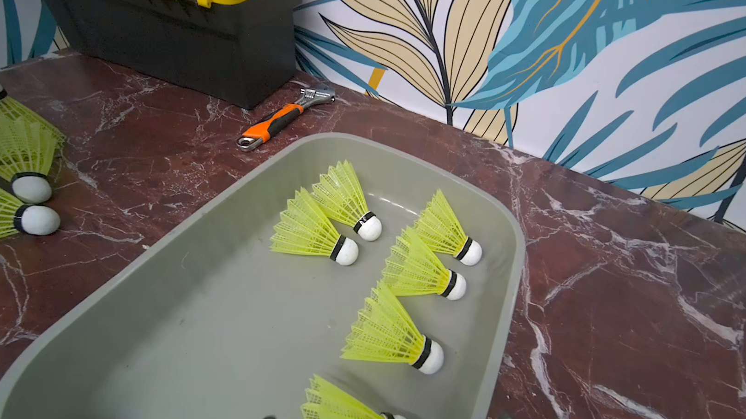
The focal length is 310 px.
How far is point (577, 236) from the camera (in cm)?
39.6
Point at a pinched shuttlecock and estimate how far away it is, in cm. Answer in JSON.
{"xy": [306, 233], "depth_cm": 29.3}
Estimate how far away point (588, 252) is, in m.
0.38
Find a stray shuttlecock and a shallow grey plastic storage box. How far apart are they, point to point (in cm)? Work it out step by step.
Stray shuttlecock: at (386, 337), depth ≈ 23.5 cm
Shallow grey plastic storage box: at (192, 349), depth ≈ 25.1 cm
Offset in the image plane ≈ 15.7 cm
Depth offset = 25.1 − 23.5 = 1.6 cm
Straight-line distance = √(offset in the image plane² + depth offset²) = √(15.7² + 1.6²) = 15.8 cm
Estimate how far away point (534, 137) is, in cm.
51.2
